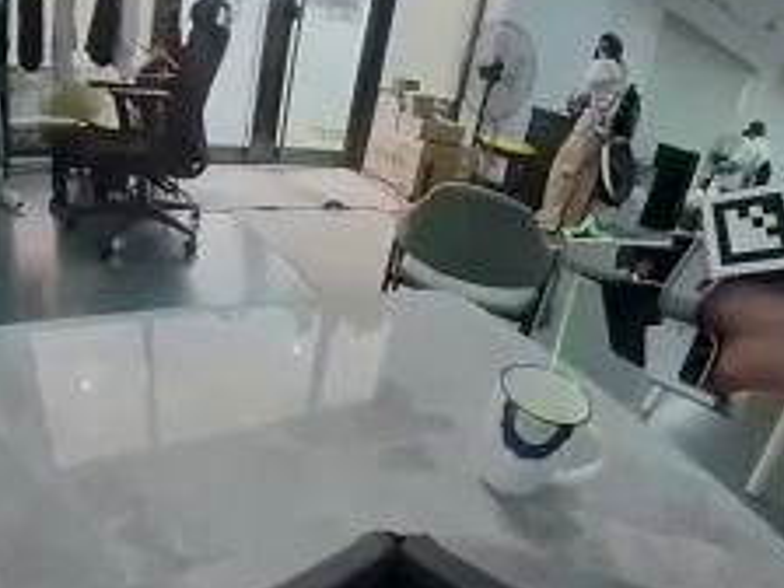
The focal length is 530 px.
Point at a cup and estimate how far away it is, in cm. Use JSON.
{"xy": [537, 439], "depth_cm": 38.0}
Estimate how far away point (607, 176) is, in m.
3.881
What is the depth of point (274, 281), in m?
2.290
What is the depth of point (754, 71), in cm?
522.7
